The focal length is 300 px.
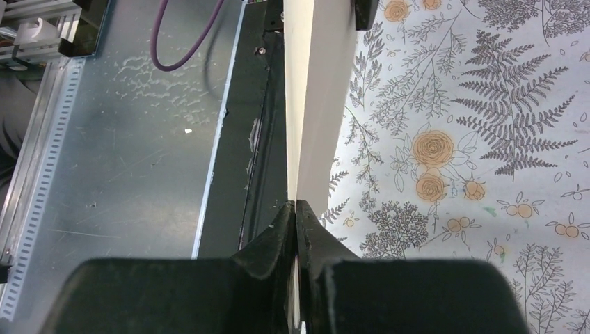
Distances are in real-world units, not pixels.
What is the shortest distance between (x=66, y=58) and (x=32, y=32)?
0.113m

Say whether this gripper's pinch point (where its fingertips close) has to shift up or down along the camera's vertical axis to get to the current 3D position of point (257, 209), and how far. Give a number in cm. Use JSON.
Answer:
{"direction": "down", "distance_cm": 3.0}

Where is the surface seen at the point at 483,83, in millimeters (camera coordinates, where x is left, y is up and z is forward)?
(-190, 89, 306)

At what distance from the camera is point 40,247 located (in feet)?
1.647

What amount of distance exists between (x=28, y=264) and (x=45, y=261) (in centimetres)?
4.4

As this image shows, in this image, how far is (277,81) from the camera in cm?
39.5

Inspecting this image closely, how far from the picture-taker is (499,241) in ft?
0.901

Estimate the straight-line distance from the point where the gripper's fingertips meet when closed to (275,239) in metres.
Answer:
0.056

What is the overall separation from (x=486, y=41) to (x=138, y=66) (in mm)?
505

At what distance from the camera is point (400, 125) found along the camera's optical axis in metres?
0.329

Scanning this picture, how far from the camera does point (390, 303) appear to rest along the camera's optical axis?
30mm

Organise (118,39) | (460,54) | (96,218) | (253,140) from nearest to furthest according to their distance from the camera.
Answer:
(460,54), (253,140), (96,218), (118,39)

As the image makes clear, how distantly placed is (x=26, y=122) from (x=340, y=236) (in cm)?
68.6

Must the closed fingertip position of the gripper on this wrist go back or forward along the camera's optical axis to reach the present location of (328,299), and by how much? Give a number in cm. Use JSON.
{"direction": "back", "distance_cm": 11.5}

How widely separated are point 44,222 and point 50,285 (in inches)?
4.33

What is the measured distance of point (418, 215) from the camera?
0.305 metres

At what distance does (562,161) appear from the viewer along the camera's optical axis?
0.269 meters

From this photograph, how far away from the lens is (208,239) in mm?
385

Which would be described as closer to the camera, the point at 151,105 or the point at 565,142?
the point at 565,142

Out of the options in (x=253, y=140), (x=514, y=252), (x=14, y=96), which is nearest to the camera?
(x=514, y=252)

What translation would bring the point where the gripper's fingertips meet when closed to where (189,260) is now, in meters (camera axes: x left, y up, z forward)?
(0.012, 0.008, -0.115)

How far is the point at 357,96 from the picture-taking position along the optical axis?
35.3 cm

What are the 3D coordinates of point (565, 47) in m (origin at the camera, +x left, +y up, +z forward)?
(-0.257, 0.118, 0.286)

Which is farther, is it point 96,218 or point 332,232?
point 96,218

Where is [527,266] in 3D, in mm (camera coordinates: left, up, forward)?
(-204, -85, 264)

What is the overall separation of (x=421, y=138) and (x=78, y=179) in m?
0.534

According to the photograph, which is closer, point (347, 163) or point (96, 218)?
point (347, 163)
